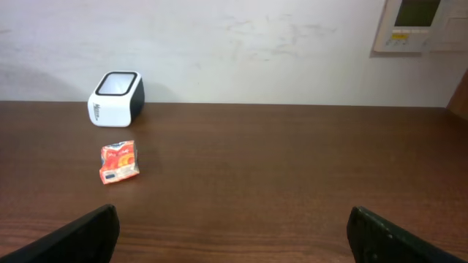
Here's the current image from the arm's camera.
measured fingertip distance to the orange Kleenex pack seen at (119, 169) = 306 mm
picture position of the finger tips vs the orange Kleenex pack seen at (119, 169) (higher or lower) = lower
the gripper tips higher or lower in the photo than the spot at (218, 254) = higher
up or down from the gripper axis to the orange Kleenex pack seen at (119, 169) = down
